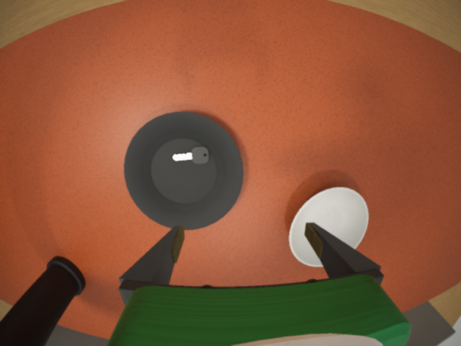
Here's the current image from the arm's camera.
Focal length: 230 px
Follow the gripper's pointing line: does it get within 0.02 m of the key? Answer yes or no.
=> No.
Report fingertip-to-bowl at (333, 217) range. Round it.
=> 0.25 m.
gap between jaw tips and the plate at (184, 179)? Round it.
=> 0.19 m.
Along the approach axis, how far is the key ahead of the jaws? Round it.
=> 0.17 m.
